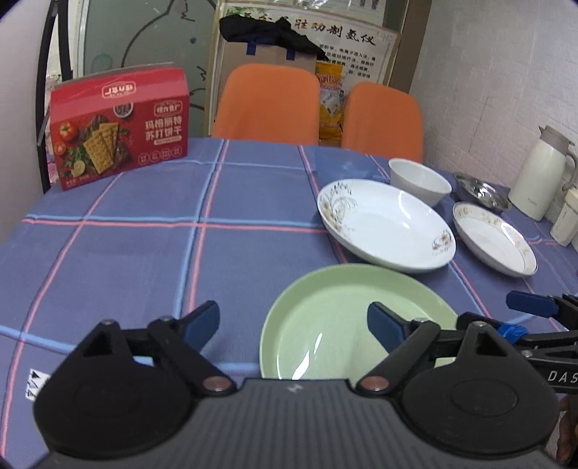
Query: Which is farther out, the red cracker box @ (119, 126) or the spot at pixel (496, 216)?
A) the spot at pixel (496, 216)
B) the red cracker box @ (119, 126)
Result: A)
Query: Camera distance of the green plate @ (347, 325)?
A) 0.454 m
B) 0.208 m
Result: B)
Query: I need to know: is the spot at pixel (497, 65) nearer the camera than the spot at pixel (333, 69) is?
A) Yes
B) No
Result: A)
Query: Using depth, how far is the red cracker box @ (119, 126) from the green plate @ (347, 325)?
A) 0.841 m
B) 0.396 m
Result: B)
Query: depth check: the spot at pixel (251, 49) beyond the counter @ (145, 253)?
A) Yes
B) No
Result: A)
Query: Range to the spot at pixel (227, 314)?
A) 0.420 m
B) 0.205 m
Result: B)
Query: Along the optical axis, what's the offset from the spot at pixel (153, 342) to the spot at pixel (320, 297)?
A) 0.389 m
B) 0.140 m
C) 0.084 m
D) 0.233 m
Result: B)
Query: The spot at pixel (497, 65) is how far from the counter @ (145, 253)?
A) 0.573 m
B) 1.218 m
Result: B)
